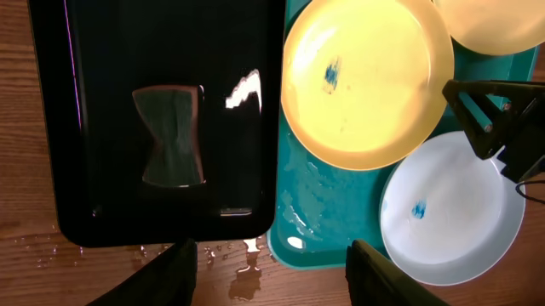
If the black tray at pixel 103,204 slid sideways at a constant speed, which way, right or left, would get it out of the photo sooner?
Left
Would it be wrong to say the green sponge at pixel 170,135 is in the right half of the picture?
Yes
